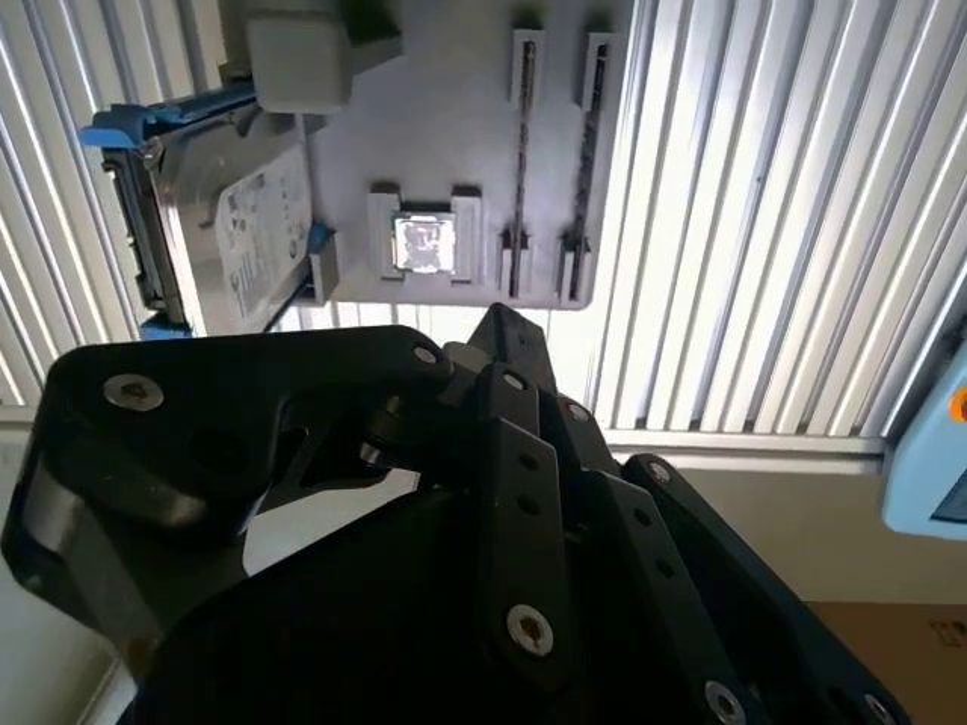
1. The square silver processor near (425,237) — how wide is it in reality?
~3.6 cm
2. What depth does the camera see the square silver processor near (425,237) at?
~34.4 cm
